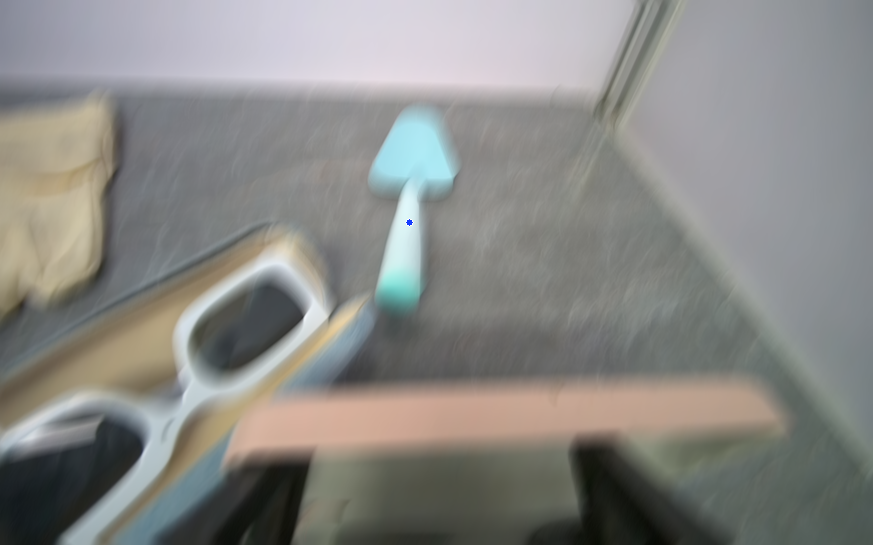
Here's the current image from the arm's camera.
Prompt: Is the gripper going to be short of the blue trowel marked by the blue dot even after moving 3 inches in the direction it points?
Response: yes

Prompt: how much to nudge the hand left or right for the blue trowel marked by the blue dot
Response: 0.8 inches to the left

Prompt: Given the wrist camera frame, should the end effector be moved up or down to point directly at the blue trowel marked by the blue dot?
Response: up

